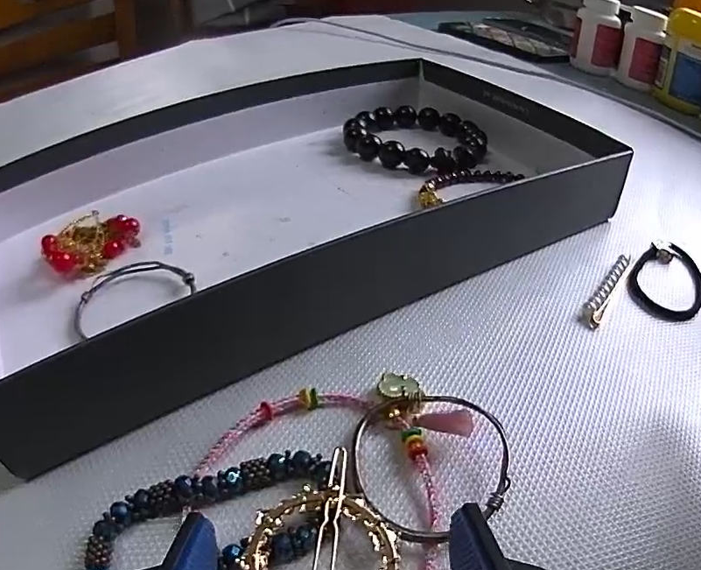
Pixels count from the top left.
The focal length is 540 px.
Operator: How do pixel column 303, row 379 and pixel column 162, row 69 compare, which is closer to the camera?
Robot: Pixel column 303, row 379.
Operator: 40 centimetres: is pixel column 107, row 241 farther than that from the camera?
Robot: No.
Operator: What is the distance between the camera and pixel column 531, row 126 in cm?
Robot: 29.2 centimetres.
